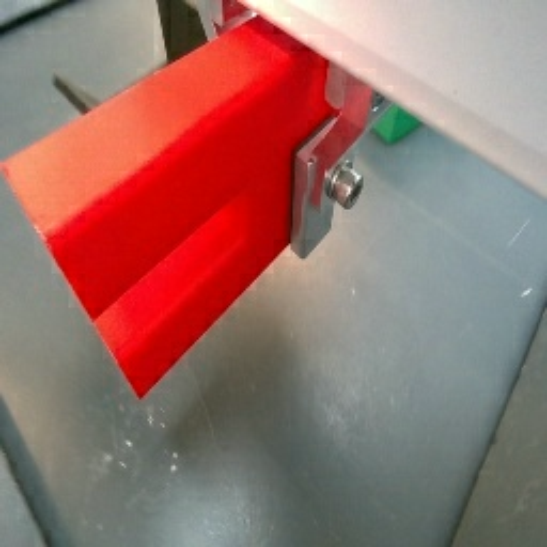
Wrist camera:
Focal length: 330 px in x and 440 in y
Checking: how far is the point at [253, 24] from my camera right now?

I'd say 10.6 cm.

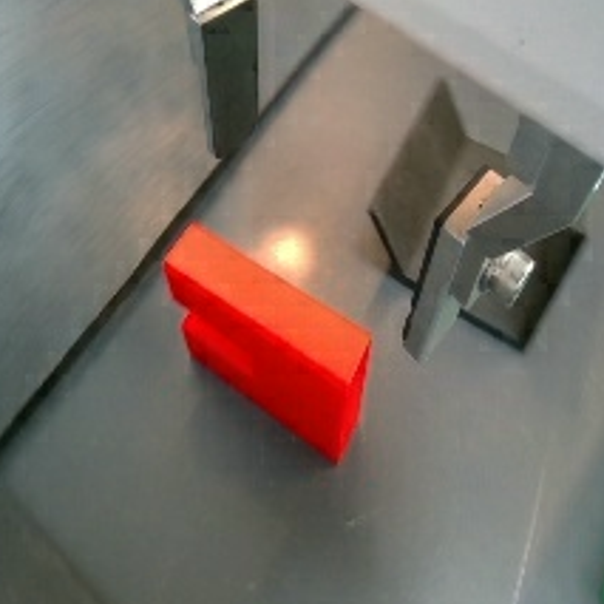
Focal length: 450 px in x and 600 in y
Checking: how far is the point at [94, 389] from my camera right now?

I'd say 25.1 cm.

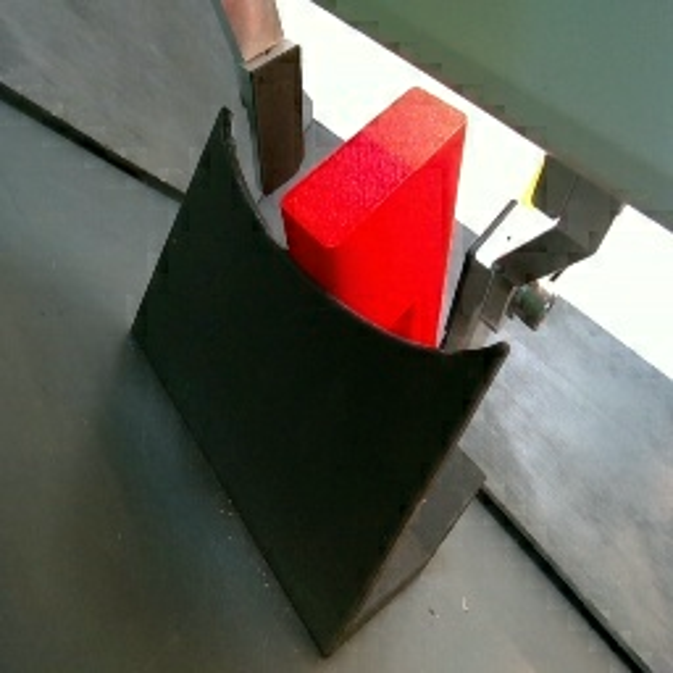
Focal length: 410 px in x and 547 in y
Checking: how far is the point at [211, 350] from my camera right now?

I'd say 13.9 cm.

